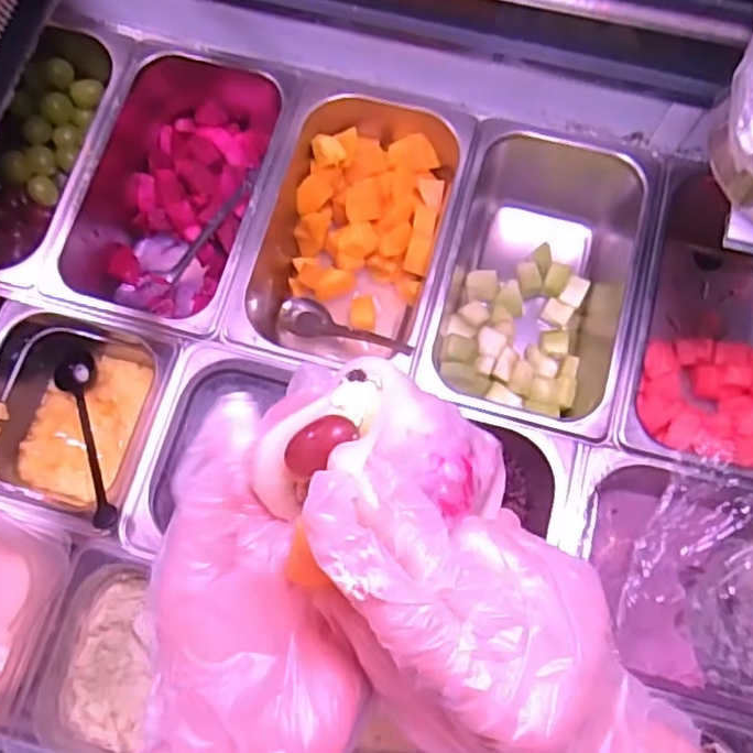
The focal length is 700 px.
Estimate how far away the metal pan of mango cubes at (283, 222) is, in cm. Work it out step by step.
Endpoints: (387, 98), (316, 358)
True span ≈ 24.3 cm
Apparent span = sqrt((387 - 316)^2 + (358 - 98)^2) = 270 px
Distance from the camera = focal length * true span / apparent span = 700 * 24.3 / 270 = 63.0 cm
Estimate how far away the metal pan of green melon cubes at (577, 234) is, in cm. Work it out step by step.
Endpoints: (582, 142), (509, 418)
True span ≈ 25.1 cm
Apparent span = sqrt((582 - 509)^2 + (418 - 142)^2) = 285 px
Distance from the camera = focal length * true span / apparent span = 700 * 25.1 / 285 = 61.6 cm
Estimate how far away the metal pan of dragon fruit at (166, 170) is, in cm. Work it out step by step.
Endpoints: (216, 63), (126, 307)
True span ≈ 24.0 cm
Apparent span = sqrt((216 - 126)^2 + (307 - 63)^2) = 260 px
Distance from the camera = focal length * true span / apparent span = 700 * 24.0 / 260 = 64.6 cm
